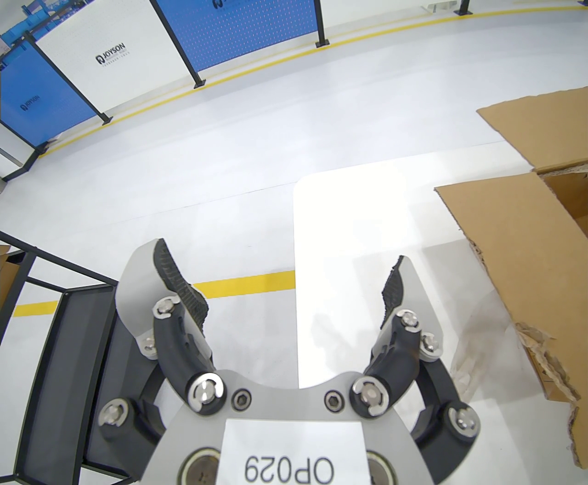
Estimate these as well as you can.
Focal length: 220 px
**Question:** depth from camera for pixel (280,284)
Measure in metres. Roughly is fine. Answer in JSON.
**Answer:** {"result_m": 1.10}

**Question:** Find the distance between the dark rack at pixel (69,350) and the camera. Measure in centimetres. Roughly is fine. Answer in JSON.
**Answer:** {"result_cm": 80}

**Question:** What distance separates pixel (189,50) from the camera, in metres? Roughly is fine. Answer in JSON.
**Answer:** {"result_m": 2.15}

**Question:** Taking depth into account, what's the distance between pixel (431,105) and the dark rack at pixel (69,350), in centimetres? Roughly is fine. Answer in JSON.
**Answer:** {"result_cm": 235}

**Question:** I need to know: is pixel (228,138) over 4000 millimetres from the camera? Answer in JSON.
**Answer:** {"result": false}

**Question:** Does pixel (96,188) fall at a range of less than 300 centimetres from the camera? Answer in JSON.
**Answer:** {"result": true}

